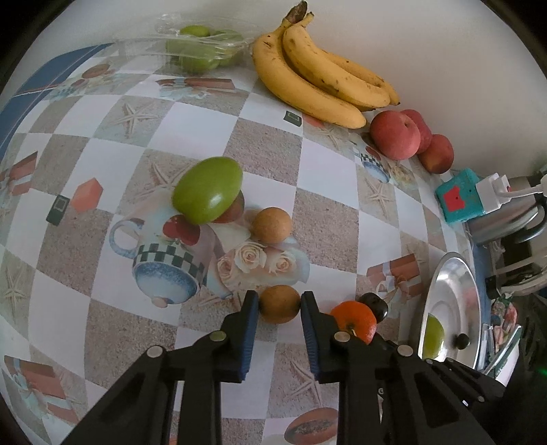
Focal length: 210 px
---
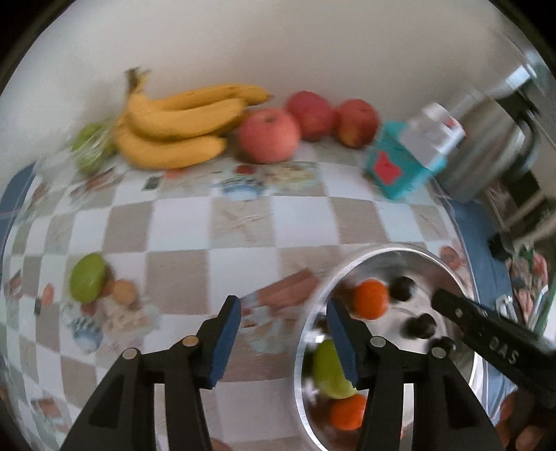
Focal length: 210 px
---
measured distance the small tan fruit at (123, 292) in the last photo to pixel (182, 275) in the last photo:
6 centimeters.
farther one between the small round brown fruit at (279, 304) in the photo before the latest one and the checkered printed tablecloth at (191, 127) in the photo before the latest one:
The checkered printed tablecloth.
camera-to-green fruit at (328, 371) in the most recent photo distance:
14 centimeters.
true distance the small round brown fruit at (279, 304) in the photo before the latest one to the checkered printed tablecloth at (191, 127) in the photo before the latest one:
16 centimeters.
